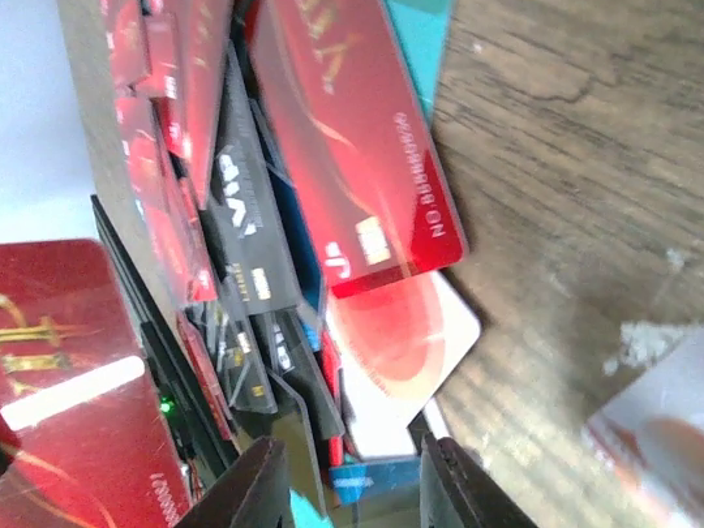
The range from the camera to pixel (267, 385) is 20.0 centimeters.
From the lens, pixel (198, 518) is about 6.2 centimeters away.
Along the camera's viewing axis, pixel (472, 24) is 9.0 centimeters out.
